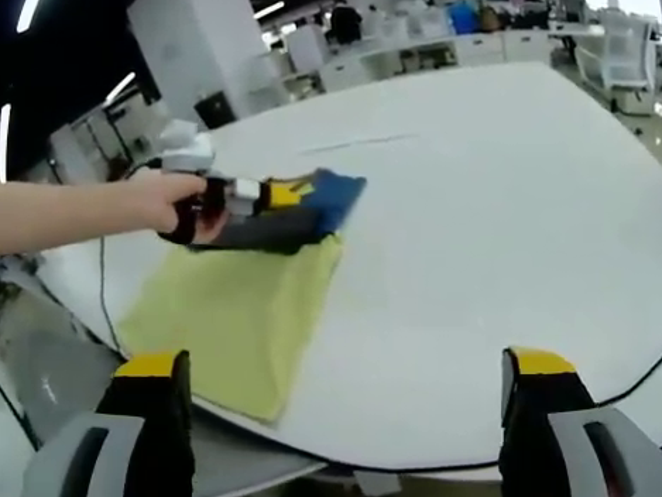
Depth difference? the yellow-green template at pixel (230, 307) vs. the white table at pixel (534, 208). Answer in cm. The yellow-green template at pixel (230, 307) is more remote from the camera than the white table at pixel (534, 208) by 6.6cm.
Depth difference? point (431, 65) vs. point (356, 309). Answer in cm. Point (431, 65) is more remote from the camera than point (356, 309) by 358.3cm.
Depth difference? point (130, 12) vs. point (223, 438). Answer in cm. Point (130, 12) is more remote from the camera than point (223, 438) by 187.9cm.
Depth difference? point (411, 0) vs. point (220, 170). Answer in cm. Point (411, 0) is more remote from the camera than point (220, 170) by 346.6cm.
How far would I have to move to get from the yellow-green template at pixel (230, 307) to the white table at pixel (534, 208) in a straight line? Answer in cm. Measured in 3D, the distance from the yellow-green template at pixel (230, 307) to the white table at pixel (534, 208) is 40.2cm.
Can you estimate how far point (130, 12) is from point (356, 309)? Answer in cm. The distance of point (356, 309) from point (130, 12) is about 418.8cm.
